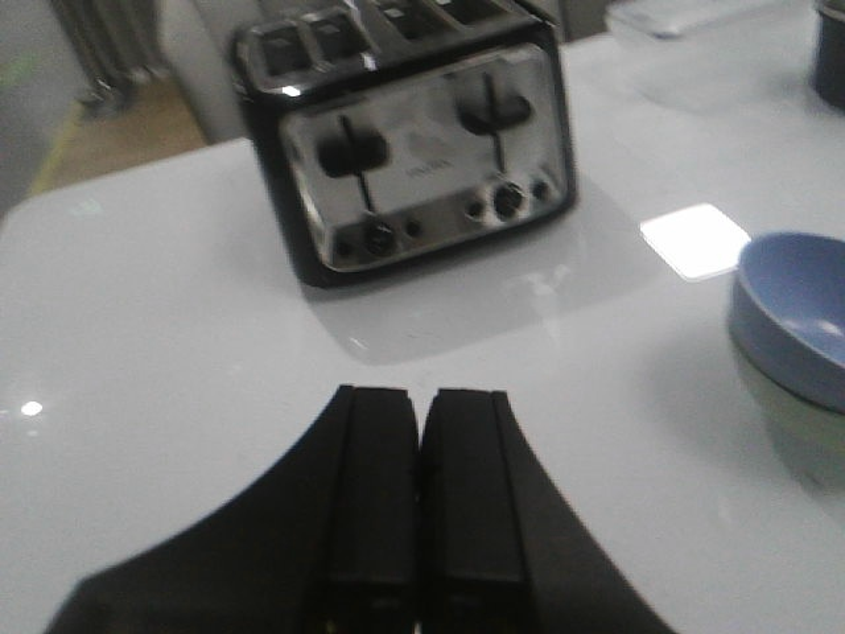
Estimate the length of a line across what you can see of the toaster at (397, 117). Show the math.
True size ≈ 23.8 cm
Edges: (261, 162), (558, 65)
Size in pixels = √((558 - 261)² + (162 - 65)²) = 312 px
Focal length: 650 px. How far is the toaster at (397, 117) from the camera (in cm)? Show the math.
Distance from the camera = focal length × true size / size in pixels = 650 × 23.8 / 312 = 49.6 cm
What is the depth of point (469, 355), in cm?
47.8
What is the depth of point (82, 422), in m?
0.494
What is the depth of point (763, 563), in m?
0.323
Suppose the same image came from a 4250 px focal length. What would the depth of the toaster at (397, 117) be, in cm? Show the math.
Distance from the camera = focal length × true size / size in pixels = 4250 × 23.8 / 312 = 324.2 cm
